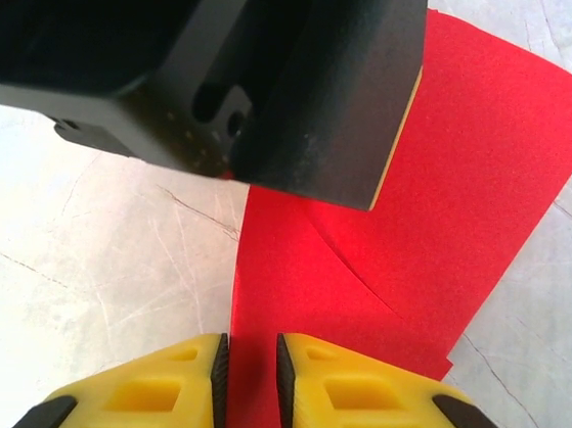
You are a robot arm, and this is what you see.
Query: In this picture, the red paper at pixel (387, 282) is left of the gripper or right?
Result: right
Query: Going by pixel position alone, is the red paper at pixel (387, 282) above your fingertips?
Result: yes
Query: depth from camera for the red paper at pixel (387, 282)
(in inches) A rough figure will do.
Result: 5
